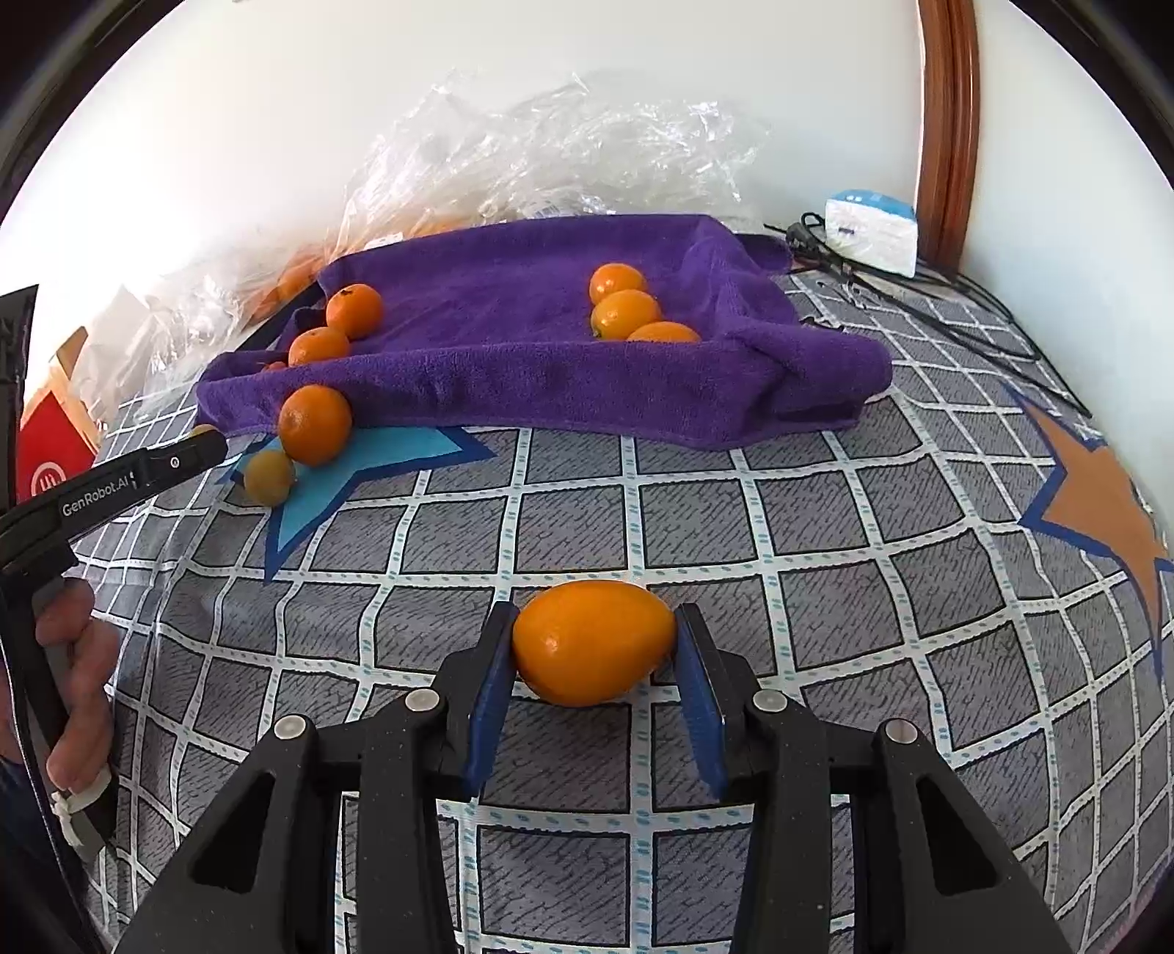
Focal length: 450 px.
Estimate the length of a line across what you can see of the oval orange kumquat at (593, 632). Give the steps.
Physical size ~ 3.0 cm
Opposite edges: (582, 580), (608, 702)
Apparent size = sqrt((608 - 582)**2 + (702 - 580)**2) = 125 px
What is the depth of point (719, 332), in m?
0.16
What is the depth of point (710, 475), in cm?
16.3
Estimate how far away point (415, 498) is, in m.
0.17
